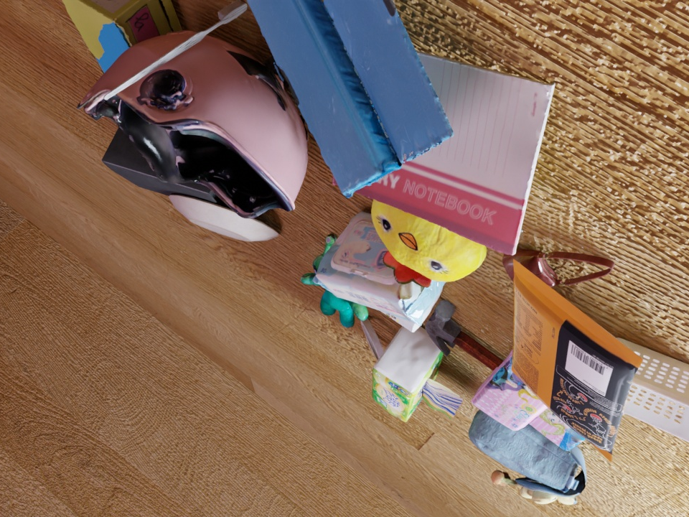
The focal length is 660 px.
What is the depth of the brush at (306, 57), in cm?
67.4
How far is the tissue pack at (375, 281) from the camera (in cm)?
81.2
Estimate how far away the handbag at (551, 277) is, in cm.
67.3
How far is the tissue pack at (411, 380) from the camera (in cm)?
109.7
